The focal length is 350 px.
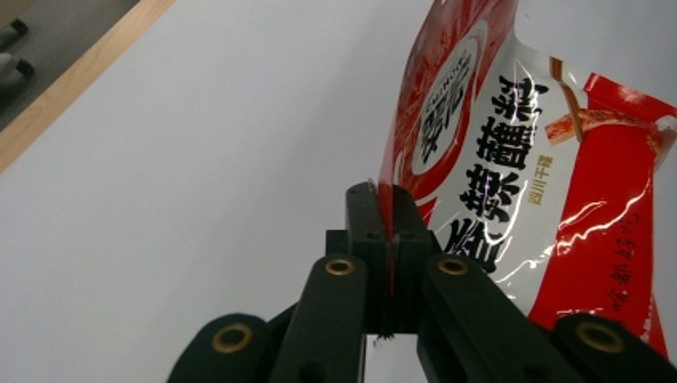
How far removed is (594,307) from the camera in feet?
0.533

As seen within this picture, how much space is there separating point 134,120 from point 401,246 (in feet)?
0.959

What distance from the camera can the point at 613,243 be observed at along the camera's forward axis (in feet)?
0.566

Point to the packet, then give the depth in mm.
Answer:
(510, 160), 192 mm

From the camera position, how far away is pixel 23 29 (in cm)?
157.6

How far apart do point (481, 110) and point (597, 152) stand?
0.222ft

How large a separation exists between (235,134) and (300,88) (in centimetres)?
6.2

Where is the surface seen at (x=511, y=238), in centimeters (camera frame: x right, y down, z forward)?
(9.0, 2.5, 18.0)

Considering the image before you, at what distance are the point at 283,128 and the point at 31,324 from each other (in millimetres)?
210

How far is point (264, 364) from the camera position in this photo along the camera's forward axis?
5.5 cm

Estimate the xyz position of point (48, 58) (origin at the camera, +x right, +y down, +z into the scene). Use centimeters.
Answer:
(-123.4, -56.7, 146.2)

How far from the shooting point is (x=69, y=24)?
155.1 cm

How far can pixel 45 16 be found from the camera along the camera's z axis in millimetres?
1619

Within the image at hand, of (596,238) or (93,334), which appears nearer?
(596,238)

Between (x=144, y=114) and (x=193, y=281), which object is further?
(x=144, y=114)

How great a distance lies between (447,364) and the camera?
6.7cm

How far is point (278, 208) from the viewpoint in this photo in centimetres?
22.7

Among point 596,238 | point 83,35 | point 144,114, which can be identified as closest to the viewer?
point 596,238
